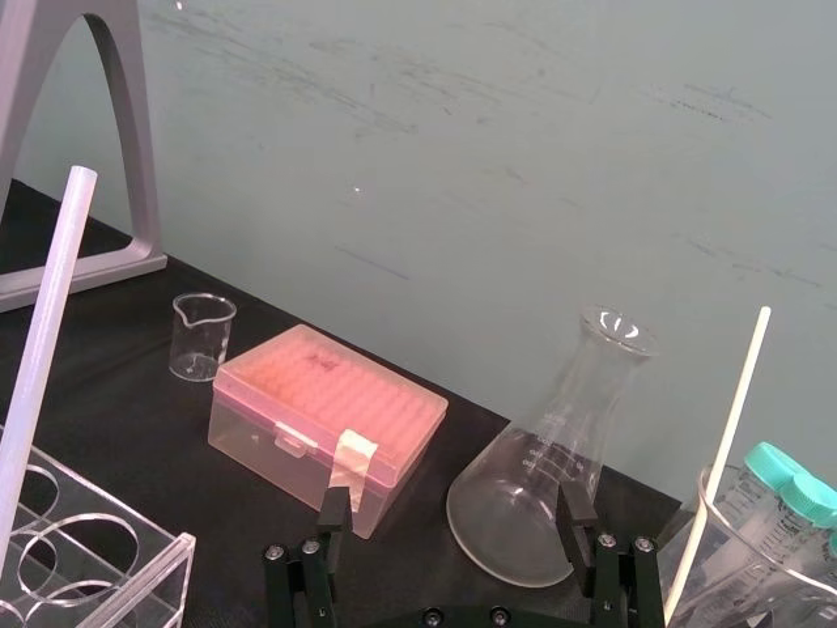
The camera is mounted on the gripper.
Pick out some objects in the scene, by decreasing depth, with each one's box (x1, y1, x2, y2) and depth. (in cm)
small glass beaker: [169, 293, 237, 382]; 32.2 cm
gray plastic stand: [0, 0, 166, 311]; 28.7 cm
glass erlenmeyer flask: [447, 306, 657, 587]; 27.7 cm
pink pipette tip box: [209, 324, 447, 538]; 27.5 cm
small glass beaker: [658, 466, 837, 628]; 23.6 cm
white stirring rod: [0, 166, 98, 570]; 14.0 cm

